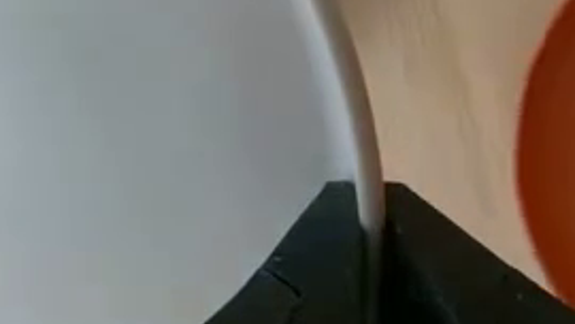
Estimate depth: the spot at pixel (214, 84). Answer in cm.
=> Relative to the camera, the spot at pixel (214, 84) sits at a depth of 11.8cm.
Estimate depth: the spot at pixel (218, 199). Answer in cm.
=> In this image, the depth of the spot at pixel (218, 199) is roughly 12.7cm.
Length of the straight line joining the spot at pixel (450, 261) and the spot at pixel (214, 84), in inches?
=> The distance from the spot at pixel (450, 261) to the spot at pixel (214, 84) is 2.2in.
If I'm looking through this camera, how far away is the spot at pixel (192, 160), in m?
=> Along the camera's viewing axis, the spot at pixel (192, 160) is 0.128m out.
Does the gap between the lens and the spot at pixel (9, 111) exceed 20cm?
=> nope
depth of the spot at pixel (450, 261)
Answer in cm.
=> In camera coordinates, the spot at pixel (450, 261) has a depth of 7.8cm.
